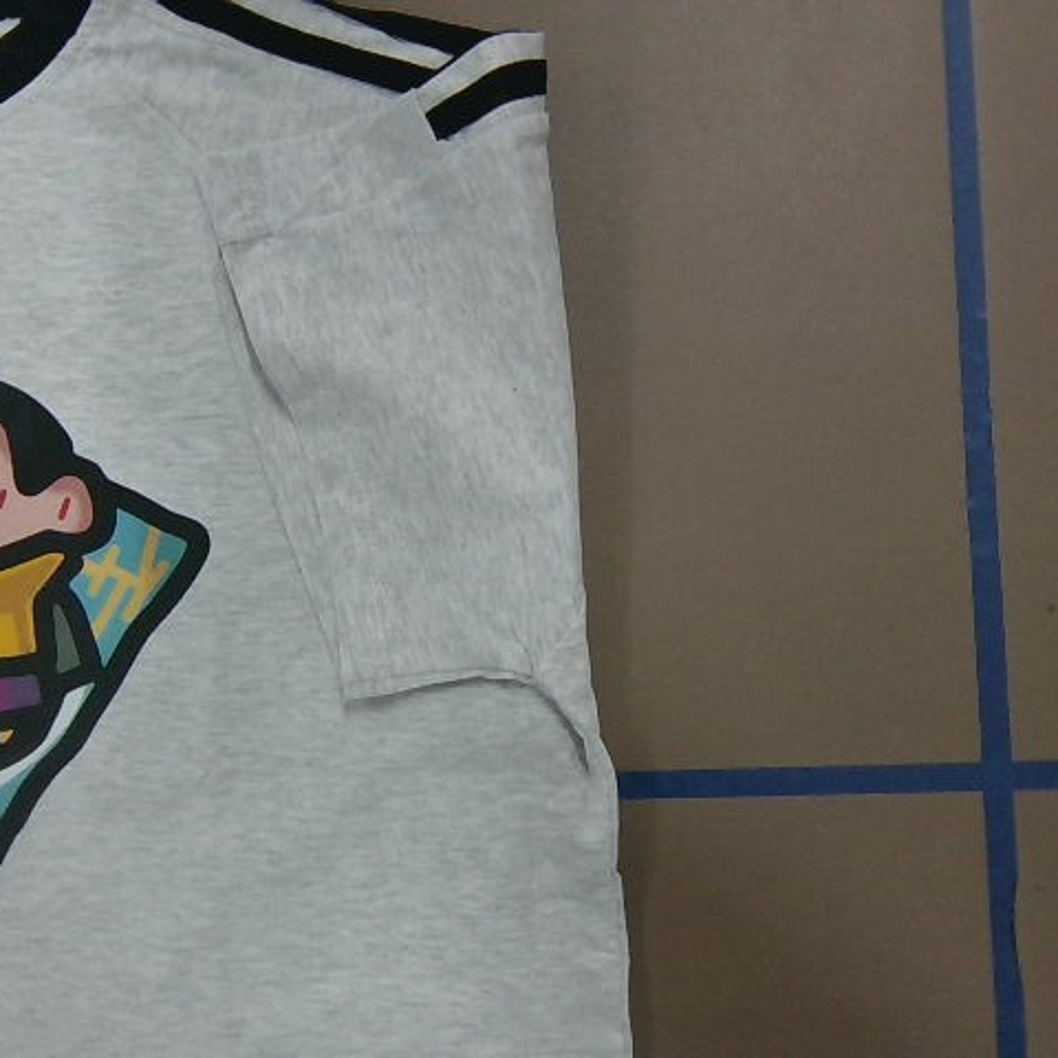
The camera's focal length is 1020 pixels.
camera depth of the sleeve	370 mm
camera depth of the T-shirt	370 mm
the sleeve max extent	208 mm
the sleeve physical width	119 mm
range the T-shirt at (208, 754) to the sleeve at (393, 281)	185 mm
